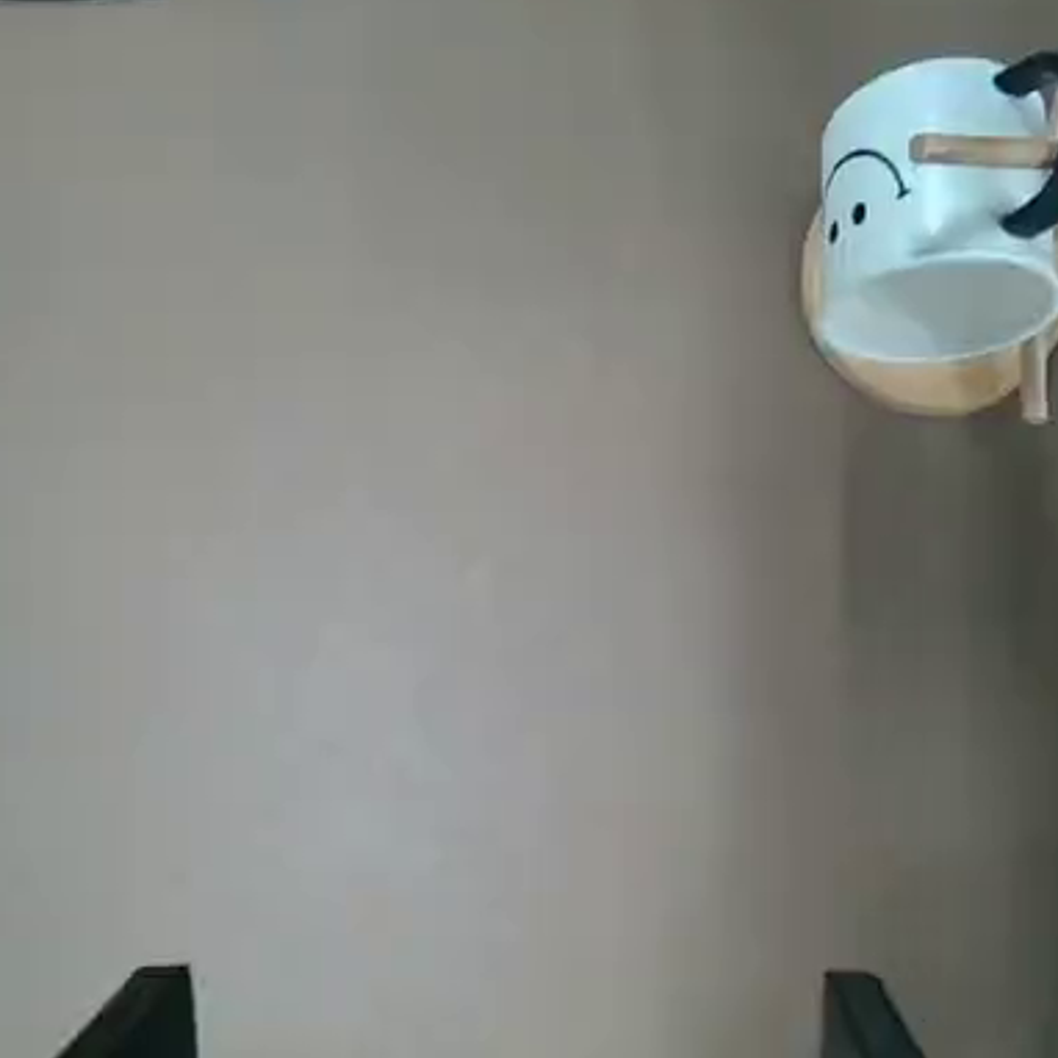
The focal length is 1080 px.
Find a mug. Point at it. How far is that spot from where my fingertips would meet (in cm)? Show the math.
Where the fingertips would meet: pixel (515, 987), depth ≈ 15.6 cm
Mug: pixel (940, 264), depth ≈ 40.1 cm
Ahead = object depth - fingertip depth = 40.1 - 15.6 = 24.5 cm
Right of the fingertips ≈ 14.6 cm
Down from the fingertips ≈ -19.1 cm
Distance = sqrt(ahead^2 + right^2 + down^2) = sqrt(24.5^2 + 14.6^2 + (-19.1)^2) = 34.3 cm
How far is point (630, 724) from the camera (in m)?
0.633
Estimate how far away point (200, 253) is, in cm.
59.5
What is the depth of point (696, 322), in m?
0.600
